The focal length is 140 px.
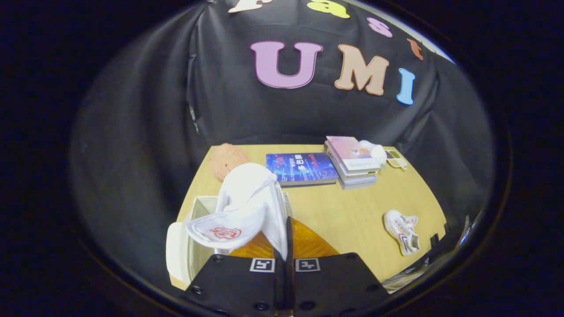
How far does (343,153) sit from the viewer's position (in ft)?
1.756

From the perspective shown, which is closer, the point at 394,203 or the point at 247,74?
the point at 394,203

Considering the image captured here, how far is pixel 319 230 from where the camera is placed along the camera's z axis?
14.20 inches

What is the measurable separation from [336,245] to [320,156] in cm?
41.2

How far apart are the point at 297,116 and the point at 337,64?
39.3 cm

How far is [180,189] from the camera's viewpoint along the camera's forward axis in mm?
634

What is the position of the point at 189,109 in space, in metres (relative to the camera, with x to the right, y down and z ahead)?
(-0.492, -0.323, 0.575)

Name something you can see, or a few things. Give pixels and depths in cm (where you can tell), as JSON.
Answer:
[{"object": "white shoe", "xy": [401, 230]}, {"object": "white storage box", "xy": [194, 211], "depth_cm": 21.7}, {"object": "wooden table", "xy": [352, 211], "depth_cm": 42.2}, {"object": "blue book", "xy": [302, 167], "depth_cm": 53.4}]

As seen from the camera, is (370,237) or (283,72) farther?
(283,72)

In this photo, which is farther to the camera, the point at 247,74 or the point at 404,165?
the point at 404,165

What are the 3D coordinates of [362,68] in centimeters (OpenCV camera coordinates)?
(41.3, -58.2, 51.9)

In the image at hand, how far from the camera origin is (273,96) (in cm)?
63.0

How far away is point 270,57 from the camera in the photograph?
0.481 m

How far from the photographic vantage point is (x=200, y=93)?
545 mm

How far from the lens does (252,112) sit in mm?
675

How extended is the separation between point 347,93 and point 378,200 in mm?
614

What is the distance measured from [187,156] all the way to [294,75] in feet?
2.355

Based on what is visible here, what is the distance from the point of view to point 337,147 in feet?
1.874
